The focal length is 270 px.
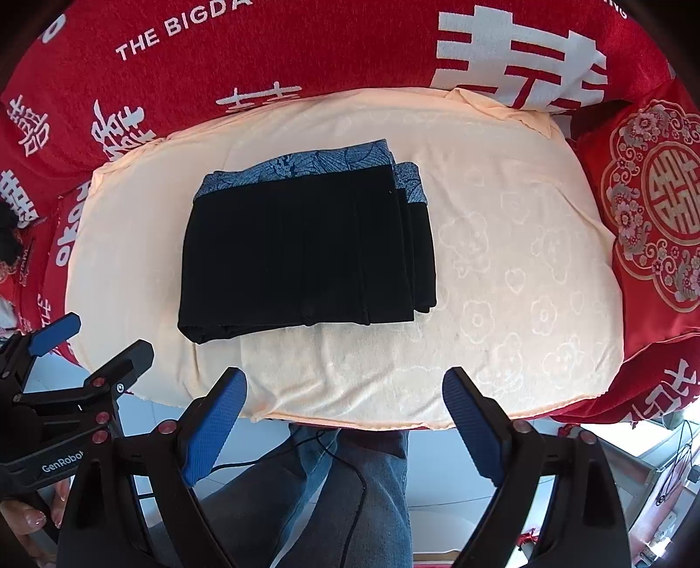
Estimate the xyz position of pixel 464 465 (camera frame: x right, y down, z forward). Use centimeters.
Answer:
(40.1, 55.9, 68.8)

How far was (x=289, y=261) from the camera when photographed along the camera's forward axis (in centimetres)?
24.7

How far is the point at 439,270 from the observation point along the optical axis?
291 millimetres

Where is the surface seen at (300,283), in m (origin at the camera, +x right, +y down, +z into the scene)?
(-0.037, -0.011, 0.242)

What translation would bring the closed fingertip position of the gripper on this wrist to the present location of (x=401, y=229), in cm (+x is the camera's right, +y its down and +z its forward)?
(5.4, -9.7, 10.9)

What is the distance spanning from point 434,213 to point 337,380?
0.749 feet

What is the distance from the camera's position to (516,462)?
0.05 meters

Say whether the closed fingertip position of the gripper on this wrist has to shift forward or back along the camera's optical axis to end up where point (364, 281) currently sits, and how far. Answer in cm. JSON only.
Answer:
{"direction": "forward", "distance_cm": 10.2}

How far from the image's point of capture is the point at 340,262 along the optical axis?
0.24m

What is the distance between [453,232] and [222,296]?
0.27 metres

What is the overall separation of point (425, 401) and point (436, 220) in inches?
8.39

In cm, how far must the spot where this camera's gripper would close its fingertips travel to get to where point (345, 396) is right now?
18.9

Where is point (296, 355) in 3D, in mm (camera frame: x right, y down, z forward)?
(-53, 70, 306)

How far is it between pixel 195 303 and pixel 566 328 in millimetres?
456

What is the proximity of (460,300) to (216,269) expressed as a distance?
0.883 ft

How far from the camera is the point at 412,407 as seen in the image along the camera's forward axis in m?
0.29

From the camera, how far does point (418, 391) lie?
28.7 cm

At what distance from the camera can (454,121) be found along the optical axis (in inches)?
12.70

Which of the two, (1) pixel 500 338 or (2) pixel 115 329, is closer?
(1) pixel 500 338

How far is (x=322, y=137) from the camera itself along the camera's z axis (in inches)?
13.90

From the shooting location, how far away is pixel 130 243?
0.40 m

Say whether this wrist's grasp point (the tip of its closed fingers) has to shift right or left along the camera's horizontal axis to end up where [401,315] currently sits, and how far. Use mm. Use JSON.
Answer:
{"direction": "right", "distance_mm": 49}

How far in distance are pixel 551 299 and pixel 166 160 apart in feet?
2.27
